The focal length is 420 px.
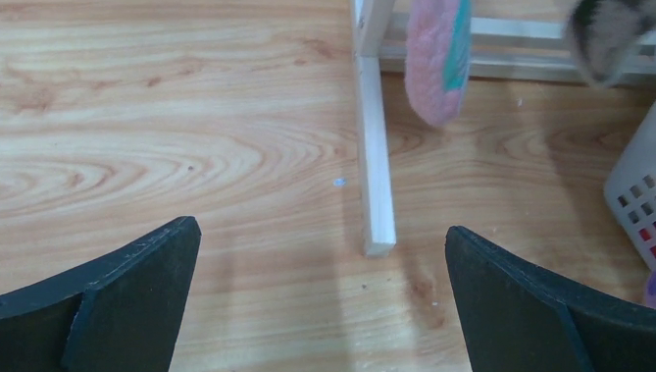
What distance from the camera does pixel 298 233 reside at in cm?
23.1

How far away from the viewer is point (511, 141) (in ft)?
0.904

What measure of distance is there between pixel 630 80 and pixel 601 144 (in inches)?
2.41

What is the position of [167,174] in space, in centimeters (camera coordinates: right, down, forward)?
(-9.1, -0.7, 23.8)

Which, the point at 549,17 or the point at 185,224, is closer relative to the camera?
the point at 185,224

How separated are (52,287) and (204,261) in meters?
0.135

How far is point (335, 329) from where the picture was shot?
21.1cm

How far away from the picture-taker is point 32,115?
24.5 centimetres

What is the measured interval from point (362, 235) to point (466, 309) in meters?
0.109

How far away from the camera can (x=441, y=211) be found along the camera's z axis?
0.247 meters

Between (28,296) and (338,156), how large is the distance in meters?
0.192

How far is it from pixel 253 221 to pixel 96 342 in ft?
0.486

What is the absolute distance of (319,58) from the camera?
28.9cm

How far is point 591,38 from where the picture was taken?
0.172m

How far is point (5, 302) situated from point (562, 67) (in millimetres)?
326

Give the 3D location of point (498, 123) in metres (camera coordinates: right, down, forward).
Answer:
(0.113, -0.042, 0.281)

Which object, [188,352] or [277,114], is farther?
[277,114]

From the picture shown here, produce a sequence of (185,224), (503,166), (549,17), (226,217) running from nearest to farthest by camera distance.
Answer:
1. (185,224)
2. (226,217)
3. (503,166)
4. (549,17)

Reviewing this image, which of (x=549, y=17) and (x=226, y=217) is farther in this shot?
(x=549, y=17)

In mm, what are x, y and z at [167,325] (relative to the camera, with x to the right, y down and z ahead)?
(-46, 40, 122)

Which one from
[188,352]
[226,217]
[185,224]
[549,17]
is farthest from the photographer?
[549,17]

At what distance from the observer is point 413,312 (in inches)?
8.63

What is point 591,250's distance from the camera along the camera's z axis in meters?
0.246
